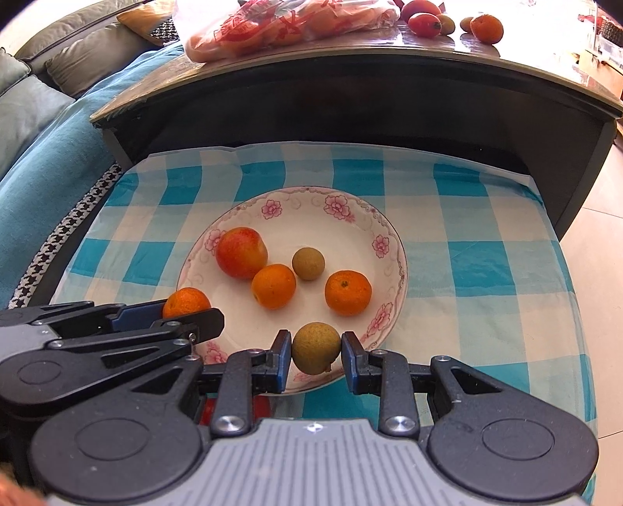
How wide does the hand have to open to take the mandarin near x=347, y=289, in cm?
Close to 3.3 cm.
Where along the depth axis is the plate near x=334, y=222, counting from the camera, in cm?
25.6 cm or so.
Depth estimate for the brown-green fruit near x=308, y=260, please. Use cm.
Roughly 22.4 cm from the viewpoint.
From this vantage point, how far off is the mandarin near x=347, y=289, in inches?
About 7.8 in.
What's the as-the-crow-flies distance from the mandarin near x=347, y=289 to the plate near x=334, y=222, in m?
~0.080 m
